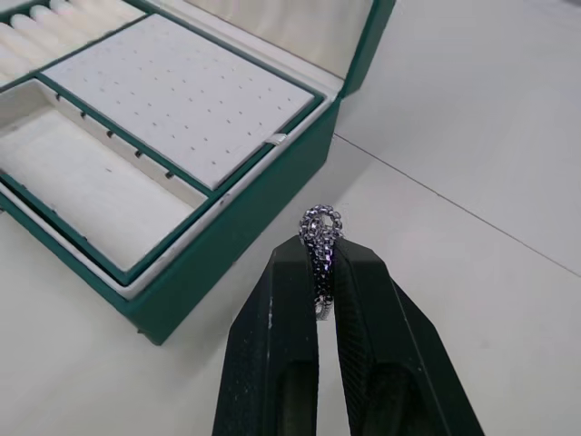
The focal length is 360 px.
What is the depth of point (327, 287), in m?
0.088
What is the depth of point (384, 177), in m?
0.255
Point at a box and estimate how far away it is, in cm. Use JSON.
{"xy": [158, 141], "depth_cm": 17.8}
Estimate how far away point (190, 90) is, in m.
0.198
